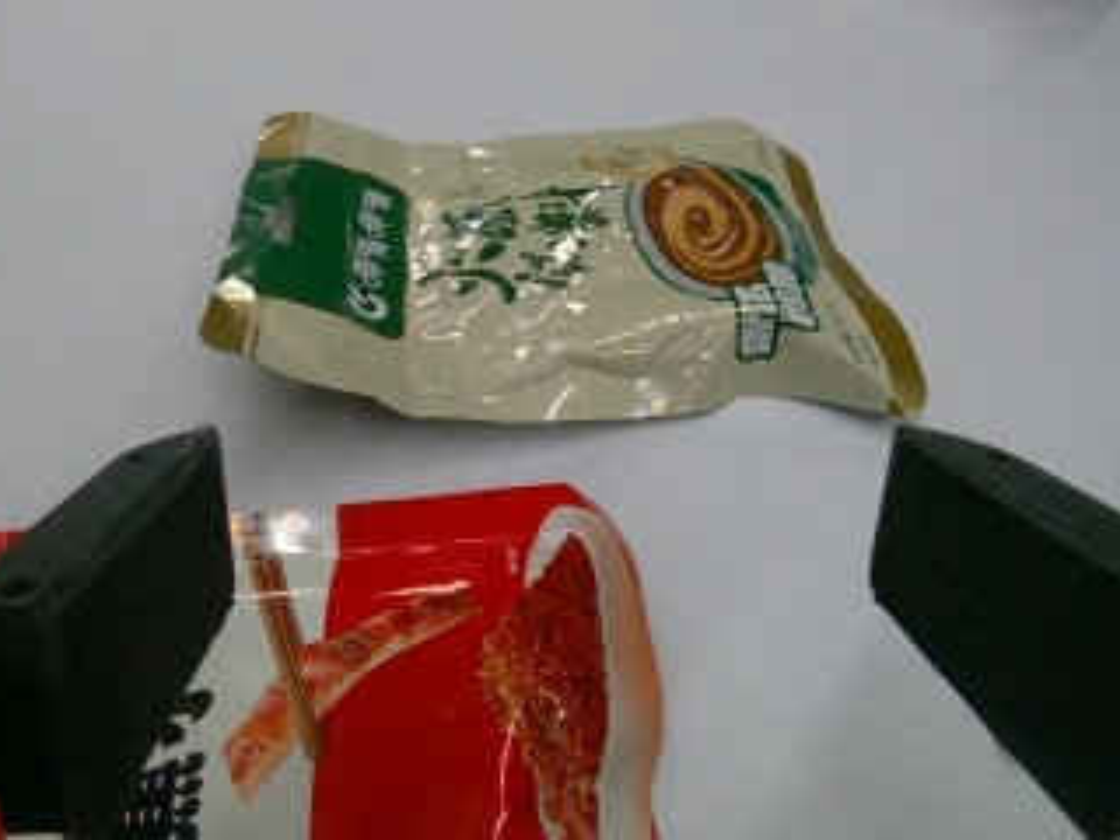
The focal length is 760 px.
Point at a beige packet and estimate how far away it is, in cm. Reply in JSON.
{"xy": [544, 278], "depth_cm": 21.1}
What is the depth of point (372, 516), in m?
0.16
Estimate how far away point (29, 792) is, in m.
0.07
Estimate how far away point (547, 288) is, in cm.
20.7
